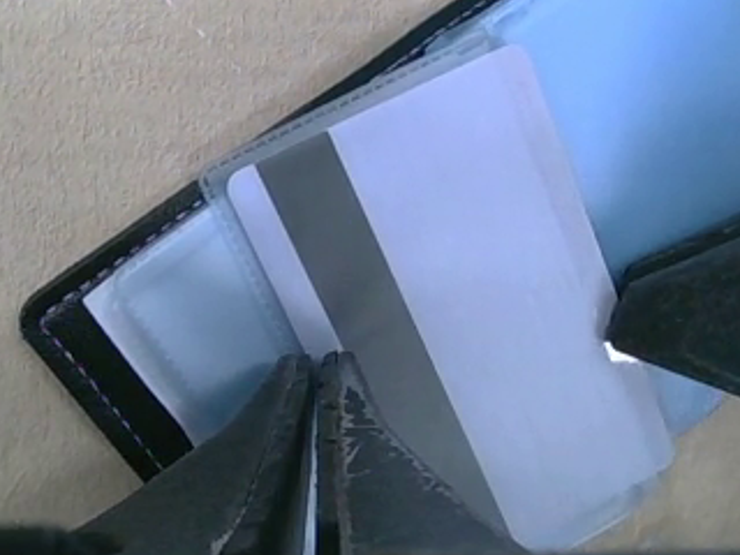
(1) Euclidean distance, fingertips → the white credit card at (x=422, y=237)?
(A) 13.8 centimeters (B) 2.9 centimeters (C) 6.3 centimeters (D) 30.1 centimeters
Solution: (B)
